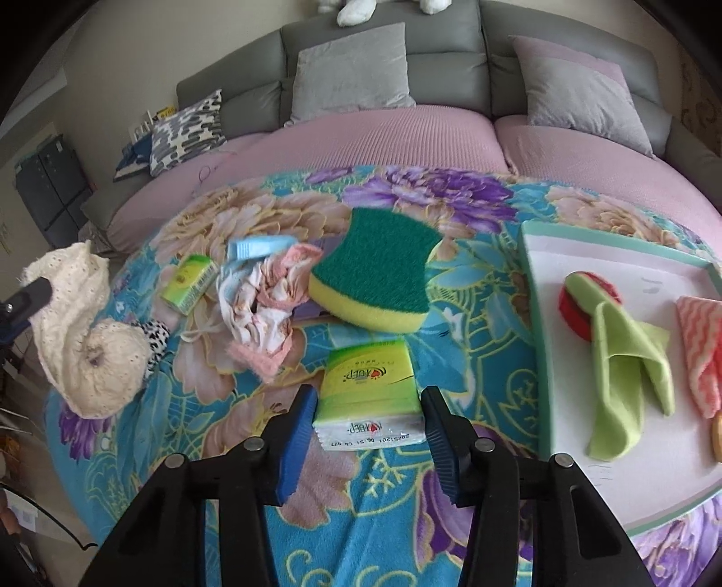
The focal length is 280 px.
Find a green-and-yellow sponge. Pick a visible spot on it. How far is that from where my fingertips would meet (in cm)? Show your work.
Where the fingertips would meet: pixel (368, 395), depth: about 12.9 cm
Green-and-yellow sponge: pixel (372, 284), depth: about 16.6 cm
Forward = object depth - fingertip depth = 16.6 - 12.9 = 3.7 cm
Right of the fingertips: about 0.3 cm
Down from the fingertips: about -5.7 cm
Straight-line distance = sqrt(forward^2 + right^2 + down^2) = sqrt(3.7^2 + 0.3^2 + (-5.7)^2) = 6.8 cm
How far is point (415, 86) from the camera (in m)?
0.618
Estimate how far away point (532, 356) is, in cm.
15.8
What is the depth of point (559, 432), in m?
0.124
